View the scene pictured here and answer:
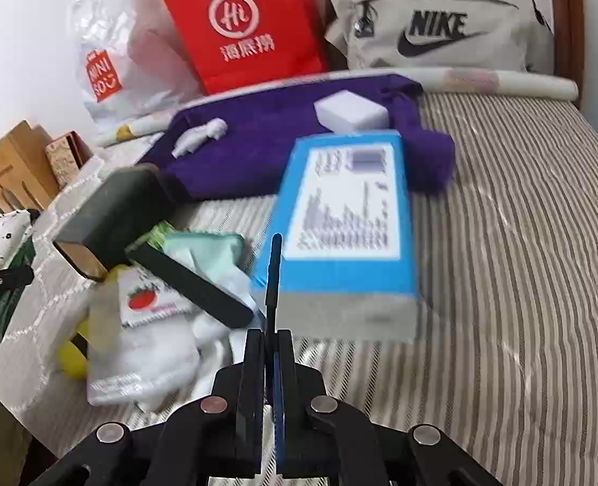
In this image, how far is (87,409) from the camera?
7.84 inches

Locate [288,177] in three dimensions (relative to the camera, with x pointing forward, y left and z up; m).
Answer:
(0.238, 0.007, 0.048)

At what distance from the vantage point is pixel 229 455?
6.0 centimetres

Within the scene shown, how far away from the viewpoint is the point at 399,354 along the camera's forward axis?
0.187m

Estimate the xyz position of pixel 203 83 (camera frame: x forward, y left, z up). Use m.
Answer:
(0.579, 0.182, 0.318)

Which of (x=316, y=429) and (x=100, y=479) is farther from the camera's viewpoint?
(x=316, y=429)

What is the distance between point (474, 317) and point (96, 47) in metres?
0.691

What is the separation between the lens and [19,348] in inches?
10.25

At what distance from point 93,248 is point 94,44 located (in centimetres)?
47.2

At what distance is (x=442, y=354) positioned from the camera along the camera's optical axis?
179mm

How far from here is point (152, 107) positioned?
536 mm

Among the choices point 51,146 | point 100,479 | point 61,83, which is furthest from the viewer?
point 51,146

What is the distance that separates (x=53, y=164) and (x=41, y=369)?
917 mm

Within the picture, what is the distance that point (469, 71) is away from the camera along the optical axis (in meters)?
0.374

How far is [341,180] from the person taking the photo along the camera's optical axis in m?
0.217

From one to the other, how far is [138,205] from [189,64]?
0.403 meters
